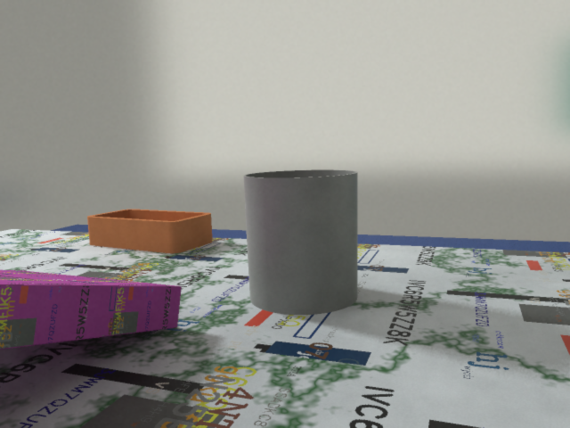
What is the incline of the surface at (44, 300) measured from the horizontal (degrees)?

90

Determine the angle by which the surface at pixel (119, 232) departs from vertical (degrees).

0

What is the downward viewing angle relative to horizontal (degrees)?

8

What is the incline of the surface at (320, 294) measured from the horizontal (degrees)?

89

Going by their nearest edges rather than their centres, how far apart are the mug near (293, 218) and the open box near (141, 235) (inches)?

6.0

